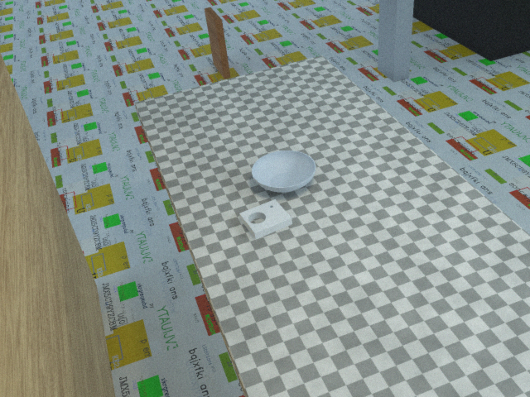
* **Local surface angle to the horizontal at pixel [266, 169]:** 38°
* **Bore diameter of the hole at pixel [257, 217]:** 3.5 centimetres
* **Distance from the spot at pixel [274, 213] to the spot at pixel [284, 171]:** 15.5 centimetres
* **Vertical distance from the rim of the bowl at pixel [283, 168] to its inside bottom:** 3.4 centimetres
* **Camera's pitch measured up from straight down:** 52°
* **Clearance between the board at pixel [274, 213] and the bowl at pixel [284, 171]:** 1.7 centimetres
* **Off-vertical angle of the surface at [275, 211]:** 88°
